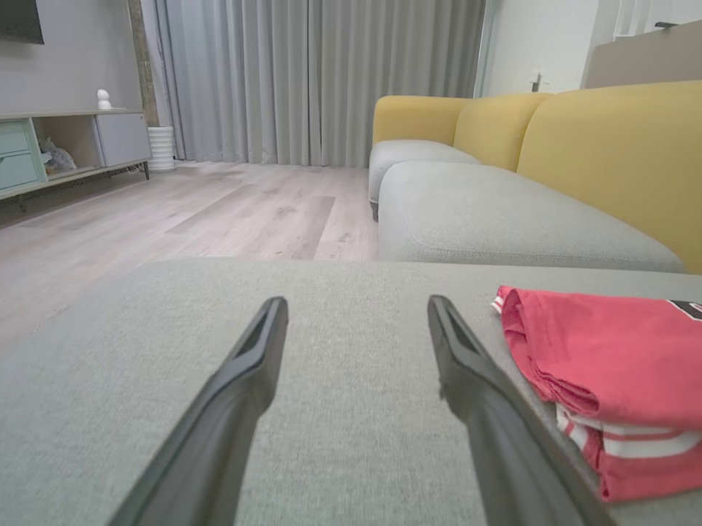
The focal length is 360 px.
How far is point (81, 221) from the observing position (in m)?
1.78

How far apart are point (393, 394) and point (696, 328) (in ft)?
0.78

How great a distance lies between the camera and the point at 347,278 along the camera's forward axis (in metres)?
0.41

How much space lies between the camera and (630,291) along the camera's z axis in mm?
393

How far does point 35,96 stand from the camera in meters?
2.06

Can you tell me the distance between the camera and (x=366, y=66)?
3.38 metres

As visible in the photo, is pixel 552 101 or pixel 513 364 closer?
pixel 513 364

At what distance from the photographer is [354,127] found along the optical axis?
3.58m

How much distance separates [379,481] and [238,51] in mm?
3941

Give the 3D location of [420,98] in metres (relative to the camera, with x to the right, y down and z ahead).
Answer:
(0.522, -1.245, 2.728)

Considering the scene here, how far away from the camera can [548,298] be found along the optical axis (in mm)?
277

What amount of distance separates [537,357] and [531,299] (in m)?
0.05

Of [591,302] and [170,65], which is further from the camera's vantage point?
[170,65]

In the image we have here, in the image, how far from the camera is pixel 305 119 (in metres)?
3.56

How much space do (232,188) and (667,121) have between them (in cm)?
237.8

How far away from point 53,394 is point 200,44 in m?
3.94

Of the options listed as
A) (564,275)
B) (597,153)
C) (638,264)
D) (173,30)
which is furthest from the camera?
(173,30)

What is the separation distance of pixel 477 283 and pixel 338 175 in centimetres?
288.1

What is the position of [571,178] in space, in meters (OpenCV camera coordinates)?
(0.719, -0.276, 1.154)

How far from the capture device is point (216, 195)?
2346mm

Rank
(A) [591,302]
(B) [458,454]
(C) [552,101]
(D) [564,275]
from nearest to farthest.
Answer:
1. (B) [458,454]
2. (A) [591,302]
3. (D) [564,275]
4. (C) [552,101]

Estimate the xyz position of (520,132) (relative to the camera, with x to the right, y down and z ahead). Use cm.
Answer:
(76.4, -59.0, 161.4)

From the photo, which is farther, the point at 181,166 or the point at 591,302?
the point at 181,166
